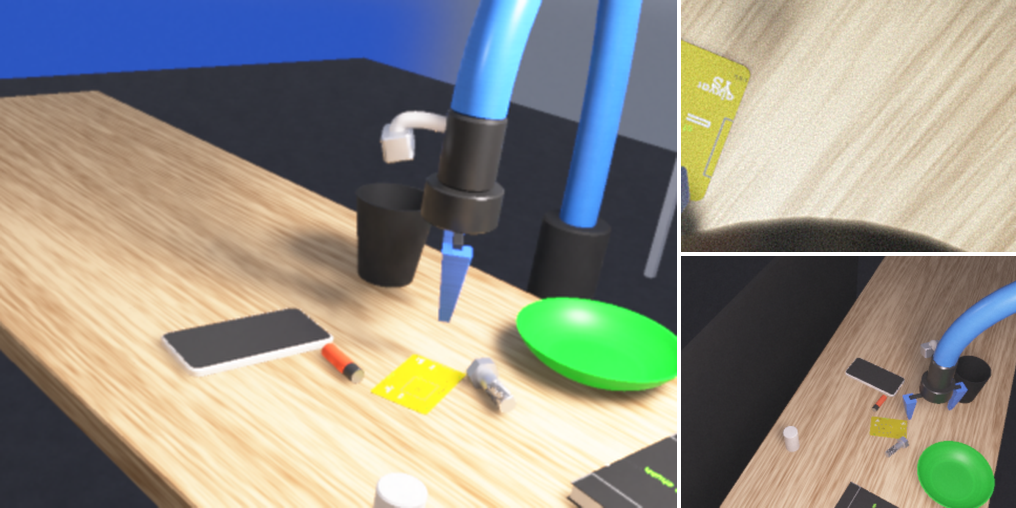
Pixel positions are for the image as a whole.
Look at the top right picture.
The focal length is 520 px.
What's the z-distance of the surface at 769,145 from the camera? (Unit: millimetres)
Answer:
I'd say 189 millimetres.
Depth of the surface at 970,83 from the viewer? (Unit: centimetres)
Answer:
It's 17.5 centimetres away.
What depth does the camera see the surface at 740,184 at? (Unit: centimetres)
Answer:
About 19.4 centimetres from the camera.
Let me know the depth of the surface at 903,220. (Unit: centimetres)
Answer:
Somewhere near 19.4 centimetres.
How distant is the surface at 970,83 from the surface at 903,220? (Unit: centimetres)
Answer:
Roughly 5.8 centimetres.
